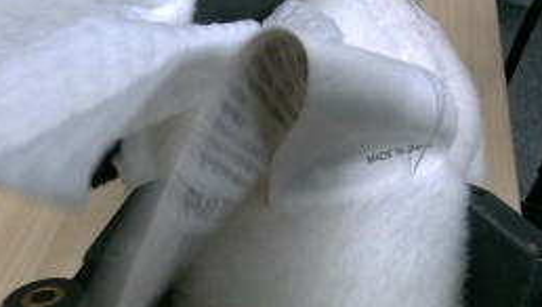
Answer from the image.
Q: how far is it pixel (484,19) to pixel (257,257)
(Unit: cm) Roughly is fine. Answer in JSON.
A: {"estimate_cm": 41}
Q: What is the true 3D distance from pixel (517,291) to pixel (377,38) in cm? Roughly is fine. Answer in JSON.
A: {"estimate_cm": 4}
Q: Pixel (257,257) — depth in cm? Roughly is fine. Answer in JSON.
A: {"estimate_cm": 7}
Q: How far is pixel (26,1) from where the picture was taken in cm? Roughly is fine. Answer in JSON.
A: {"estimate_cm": 7}
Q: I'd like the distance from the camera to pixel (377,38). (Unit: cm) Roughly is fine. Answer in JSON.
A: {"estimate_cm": 8}
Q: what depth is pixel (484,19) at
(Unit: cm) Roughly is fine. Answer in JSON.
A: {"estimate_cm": 41}
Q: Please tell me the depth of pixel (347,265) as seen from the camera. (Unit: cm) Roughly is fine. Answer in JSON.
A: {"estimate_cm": 7}
